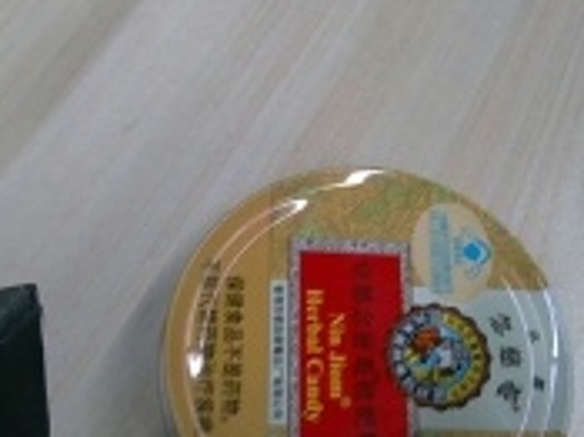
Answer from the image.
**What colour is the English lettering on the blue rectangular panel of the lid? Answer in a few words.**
The panel is red; its lettering is yellowish.

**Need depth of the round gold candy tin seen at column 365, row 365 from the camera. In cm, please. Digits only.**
12.1

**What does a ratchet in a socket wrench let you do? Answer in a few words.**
Keep turning without repositioning the wrench

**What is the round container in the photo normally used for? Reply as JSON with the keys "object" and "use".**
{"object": "round tin", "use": "holding herbal candy"}

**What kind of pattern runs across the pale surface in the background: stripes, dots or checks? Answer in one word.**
Stripes

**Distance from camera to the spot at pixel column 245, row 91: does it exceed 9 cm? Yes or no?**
Yes.

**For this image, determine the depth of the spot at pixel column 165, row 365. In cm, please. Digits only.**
11.7

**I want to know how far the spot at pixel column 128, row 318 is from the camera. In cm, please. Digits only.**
14.4

